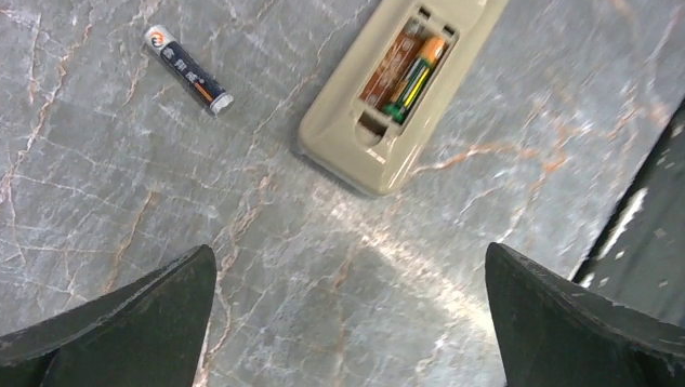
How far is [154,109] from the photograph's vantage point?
0.629 ft

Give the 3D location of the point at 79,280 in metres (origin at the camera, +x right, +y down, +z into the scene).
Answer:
(-0.099, 0.033, 0.179)

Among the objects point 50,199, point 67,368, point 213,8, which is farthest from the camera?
point 213,8

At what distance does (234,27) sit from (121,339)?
15.0 centimetres

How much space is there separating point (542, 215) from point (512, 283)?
116mm

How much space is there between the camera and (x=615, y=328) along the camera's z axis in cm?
8.0

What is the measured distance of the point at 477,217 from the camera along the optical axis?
0.710ft

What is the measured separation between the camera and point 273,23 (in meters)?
0.206

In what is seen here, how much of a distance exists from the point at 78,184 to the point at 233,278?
70mm

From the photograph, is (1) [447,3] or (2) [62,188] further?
(1) [447,3]

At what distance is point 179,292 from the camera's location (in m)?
0.119

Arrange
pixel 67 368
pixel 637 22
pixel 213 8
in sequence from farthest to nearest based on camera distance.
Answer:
pixel 637 22
pixel 213 8
pixel 67 368

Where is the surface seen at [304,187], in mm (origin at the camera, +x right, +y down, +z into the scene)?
(-16, -3, 201)

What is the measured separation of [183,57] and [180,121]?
25mm

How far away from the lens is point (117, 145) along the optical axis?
187 mm

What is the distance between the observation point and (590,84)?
0.783 ft

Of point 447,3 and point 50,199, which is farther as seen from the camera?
point 447,3

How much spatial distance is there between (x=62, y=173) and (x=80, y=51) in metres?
0.050

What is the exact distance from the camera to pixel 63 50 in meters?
0.187

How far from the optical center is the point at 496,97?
0.226 m

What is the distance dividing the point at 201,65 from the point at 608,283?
21.7cm

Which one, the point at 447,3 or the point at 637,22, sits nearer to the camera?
the point at 447,3

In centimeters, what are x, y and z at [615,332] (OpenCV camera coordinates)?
(4.7, 2.4, 7.8)
